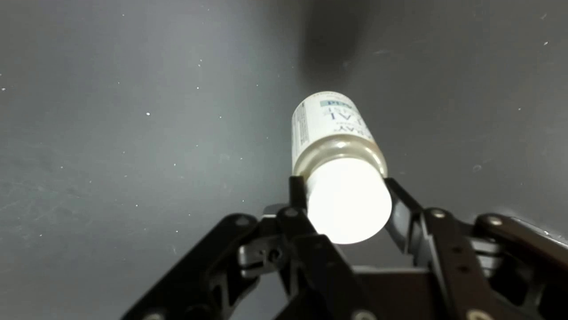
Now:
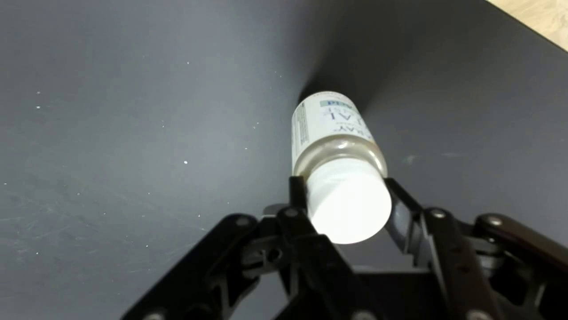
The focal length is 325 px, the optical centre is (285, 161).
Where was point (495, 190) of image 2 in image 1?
[431, 79]
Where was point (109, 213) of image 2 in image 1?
[94, 180]
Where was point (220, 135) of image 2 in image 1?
[171, 80]
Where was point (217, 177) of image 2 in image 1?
[180, 123]
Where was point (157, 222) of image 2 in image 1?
[139, 179]
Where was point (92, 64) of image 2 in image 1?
[39, 36]
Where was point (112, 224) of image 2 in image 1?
[100, 190]
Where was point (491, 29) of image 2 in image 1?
out of view
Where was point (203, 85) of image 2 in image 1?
[142, 35]
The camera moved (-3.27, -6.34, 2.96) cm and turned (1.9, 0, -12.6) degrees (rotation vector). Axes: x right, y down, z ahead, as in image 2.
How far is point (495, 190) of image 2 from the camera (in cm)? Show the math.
Match in image 1: (431, 79)
Lens distortion: small
Without the rotation = (431, 79) rotated by (-1.9, 0, 12.6) degrees = (443, 124)
Parallax in y = 124 - 190 = -66 px
Pixels from centre = 124 - 161 = -37 px
Depth = (focal length * move down - pixels from centre * move ahead) / parallax = (325 * (-6.34) - (-37) * 2.96) / (-66) = (-2060.5 - (-109.52)) / (-66) = -1950.98 / (-66) = 29.6 cm
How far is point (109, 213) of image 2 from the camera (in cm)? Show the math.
Match in image 1: (94, 180)
Lens distortion: small
Without the rotation = (94, 180) rotated by (-1.9, 0, 12.6) degrees = (93, 149)
Parallax in y = 149 - 213 = -64 px
Pixels from centre = 149 - 161 = -12 px
Depth = (focal length * move down - pixels from centre * move ahead) / parallax = (325 * (-6.34) - (-12) * 2.96) / (-64) = (-2060.5 - (-35.52)) / (-64) = -2024.98 / (-64) = 31.6 cm
